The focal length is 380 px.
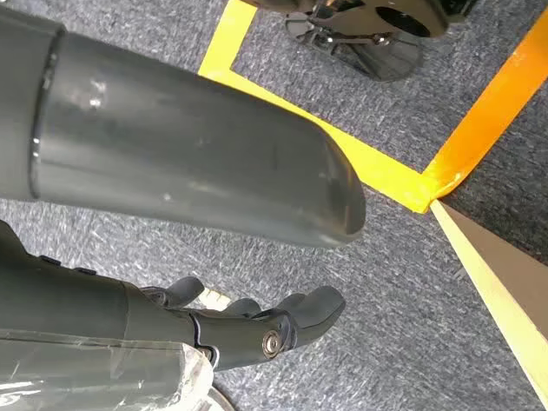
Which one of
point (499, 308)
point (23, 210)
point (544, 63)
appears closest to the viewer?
point (499, 308)

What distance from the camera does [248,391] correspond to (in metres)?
0.769

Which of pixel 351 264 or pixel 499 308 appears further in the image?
pixel 351 264

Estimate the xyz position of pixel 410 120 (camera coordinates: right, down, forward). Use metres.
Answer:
(0.212, -0.133, 0.607)

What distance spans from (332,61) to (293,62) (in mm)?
66

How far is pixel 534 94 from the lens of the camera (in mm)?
557

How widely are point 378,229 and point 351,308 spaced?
15.2cm

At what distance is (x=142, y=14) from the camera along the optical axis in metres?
0.715

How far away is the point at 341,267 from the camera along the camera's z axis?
675mm

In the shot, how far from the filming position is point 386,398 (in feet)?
2.242

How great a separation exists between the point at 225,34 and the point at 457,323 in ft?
2.084

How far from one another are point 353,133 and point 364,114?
34 millimetres

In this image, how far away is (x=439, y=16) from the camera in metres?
0.252

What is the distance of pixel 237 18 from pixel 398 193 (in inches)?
16.25

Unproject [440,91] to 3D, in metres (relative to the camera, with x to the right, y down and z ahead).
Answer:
(0.250, -0.172, 0.589)

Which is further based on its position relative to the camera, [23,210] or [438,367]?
[23,210]

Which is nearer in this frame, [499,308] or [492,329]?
[499,308]

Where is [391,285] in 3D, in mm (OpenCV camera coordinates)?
(198, 136, 653)

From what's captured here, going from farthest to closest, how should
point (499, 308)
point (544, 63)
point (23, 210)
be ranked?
point (23, 210) → point (544, 63) → point (499, 308)

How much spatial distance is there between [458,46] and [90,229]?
80.0cm

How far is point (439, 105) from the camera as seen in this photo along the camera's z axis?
59.2 cm

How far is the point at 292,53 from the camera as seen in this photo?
2.116 ft

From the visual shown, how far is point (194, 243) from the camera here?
75.9 cm
